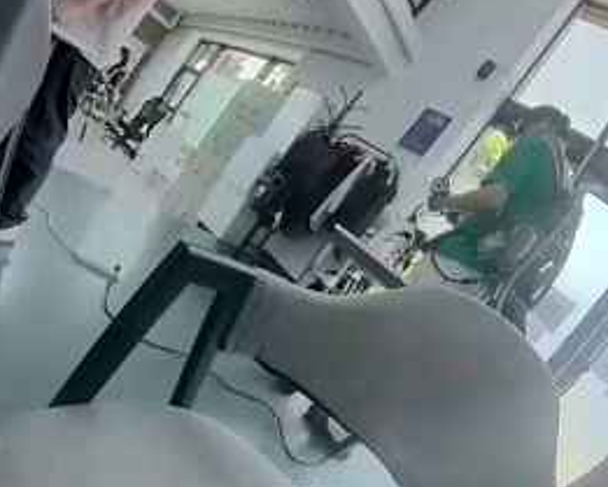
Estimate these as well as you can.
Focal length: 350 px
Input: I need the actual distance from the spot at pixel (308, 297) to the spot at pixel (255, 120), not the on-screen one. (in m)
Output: around 3.56m
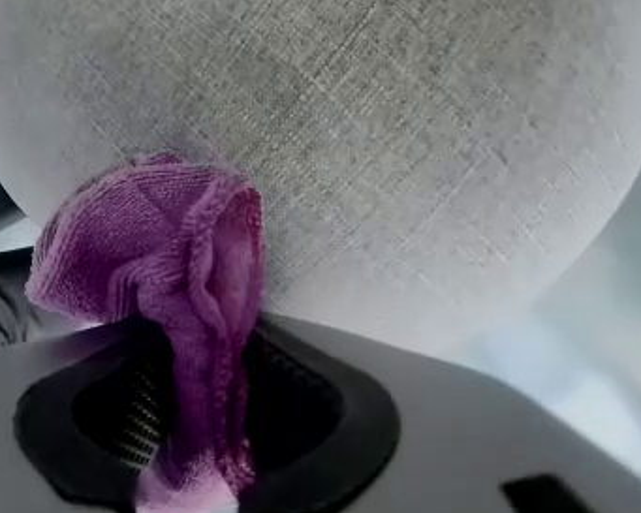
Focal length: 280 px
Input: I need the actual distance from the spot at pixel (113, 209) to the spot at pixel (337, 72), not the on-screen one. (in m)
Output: around 0.09m
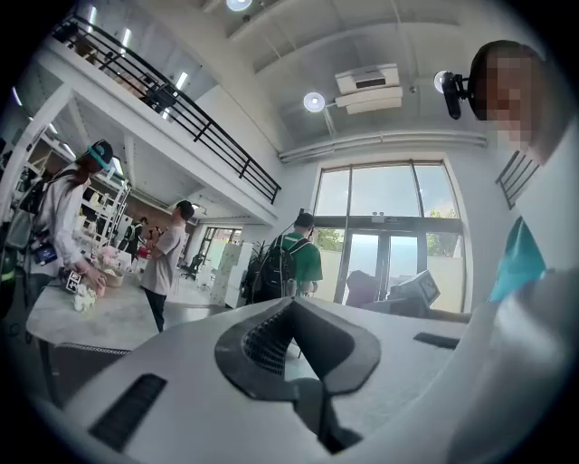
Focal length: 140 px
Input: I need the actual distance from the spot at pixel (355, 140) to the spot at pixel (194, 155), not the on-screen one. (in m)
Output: around 3.83m
